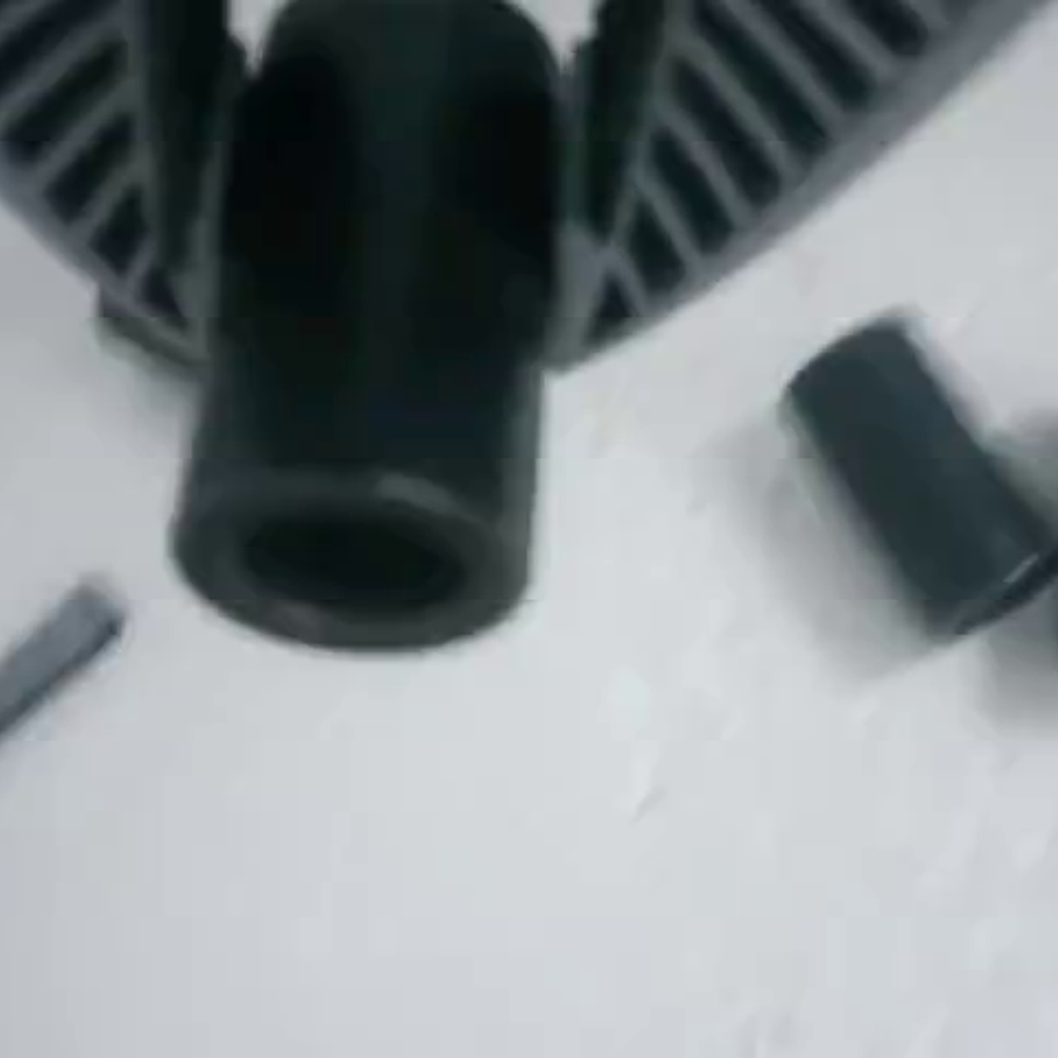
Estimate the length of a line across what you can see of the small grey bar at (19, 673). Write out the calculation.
Physical span ≈ 1.3 cm
Edges: (2, 653), (43, 700)
Apparent span = sqrt((43 - 2)^2 + (700 - 653)^2) = 62 px
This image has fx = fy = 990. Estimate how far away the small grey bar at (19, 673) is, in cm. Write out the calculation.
Distance = focal length * physical span / apparent span = 990 * 1.3 / 62 = 20.8 cm
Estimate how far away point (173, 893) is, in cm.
24.0
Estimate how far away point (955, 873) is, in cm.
25.9
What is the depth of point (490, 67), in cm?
7.6
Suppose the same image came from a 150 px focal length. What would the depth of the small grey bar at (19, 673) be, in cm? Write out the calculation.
Distance = focal length * physical span / apparent span = 150 * 1.3 / 62 = 3.1 cm
